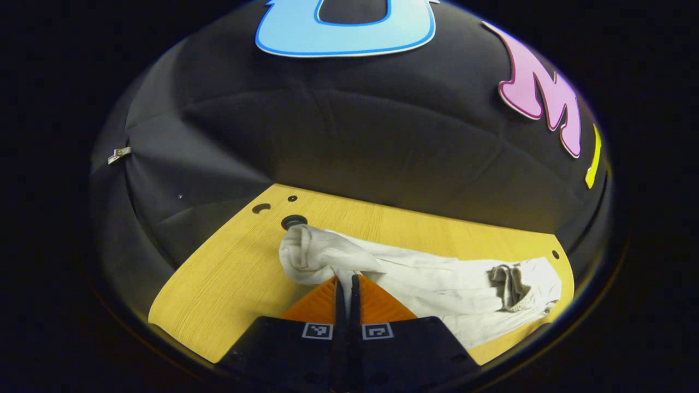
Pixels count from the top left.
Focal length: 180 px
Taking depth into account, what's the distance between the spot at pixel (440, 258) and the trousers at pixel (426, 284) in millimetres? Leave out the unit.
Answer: 61
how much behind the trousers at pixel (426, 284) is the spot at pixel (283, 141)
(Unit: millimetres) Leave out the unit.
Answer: 84
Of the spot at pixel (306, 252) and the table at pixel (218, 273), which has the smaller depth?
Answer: spot at pixel (306, 252)
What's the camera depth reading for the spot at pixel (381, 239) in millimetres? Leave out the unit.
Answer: 319
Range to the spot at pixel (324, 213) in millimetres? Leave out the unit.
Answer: 367
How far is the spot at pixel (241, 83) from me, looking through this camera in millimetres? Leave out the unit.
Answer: 196
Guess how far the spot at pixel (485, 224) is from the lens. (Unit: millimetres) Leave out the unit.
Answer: 379
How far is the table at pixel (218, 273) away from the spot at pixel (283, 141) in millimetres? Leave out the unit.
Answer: 296
